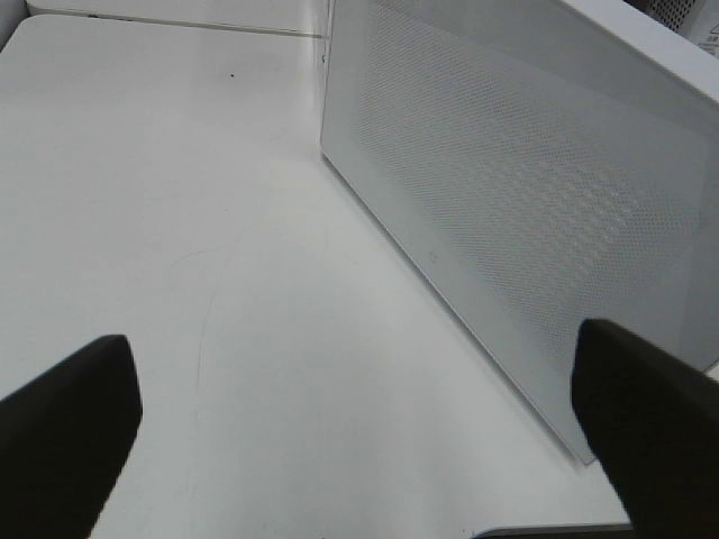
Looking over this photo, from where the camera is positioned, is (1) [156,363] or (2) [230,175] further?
(2) [230,175]

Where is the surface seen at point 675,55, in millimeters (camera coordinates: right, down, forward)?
(140, -83, 246)

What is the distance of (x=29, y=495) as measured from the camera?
0.275 ft

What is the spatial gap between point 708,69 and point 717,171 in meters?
0.045

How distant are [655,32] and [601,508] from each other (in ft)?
0.949

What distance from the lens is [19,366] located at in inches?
15.06

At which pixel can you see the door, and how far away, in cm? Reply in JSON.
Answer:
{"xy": [506, 212], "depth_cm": 35.8}

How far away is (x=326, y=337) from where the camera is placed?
1.395 ft

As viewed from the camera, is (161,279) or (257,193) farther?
(257,193)

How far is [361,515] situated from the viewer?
0.342m

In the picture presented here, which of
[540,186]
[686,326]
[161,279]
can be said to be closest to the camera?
[686,326]

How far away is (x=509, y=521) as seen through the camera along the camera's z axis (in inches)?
13.81

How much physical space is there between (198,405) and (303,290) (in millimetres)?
122

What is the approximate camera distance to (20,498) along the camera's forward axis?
0.082 metres

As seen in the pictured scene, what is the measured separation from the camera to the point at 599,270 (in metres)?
0.307

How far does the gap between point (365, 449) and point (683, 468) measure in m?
0.305

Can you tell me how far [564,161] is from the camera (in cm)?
30.4

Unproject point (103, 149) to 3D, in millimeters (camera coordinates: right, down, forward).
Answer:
(-246, -92, 542)
